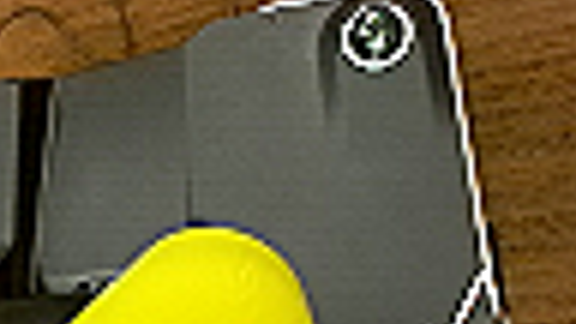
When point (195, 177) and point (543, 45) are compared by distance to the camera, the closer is point (195, 177).
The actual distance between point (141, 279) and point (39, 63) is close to 698 mm.
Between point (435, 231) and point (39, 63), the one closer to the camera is point (435, 231).
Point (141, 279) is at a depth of 146 mm.
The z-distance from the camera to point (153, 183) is 523 mm.
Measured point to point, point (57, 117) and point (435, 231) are 418 mm apart.
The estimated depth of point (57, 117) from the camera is 588 mm.
